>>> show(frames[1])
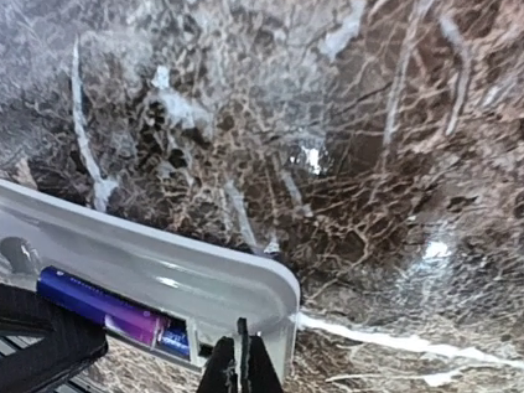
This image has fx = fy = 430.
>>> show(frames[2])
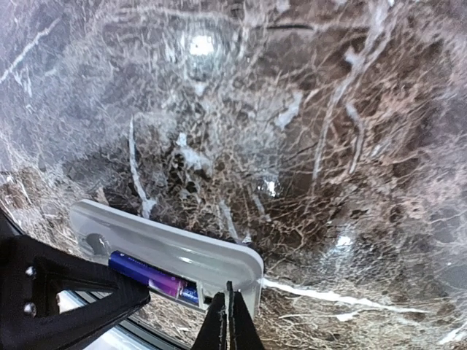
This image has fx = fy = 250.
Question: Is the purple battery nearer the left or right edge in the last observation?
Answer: left

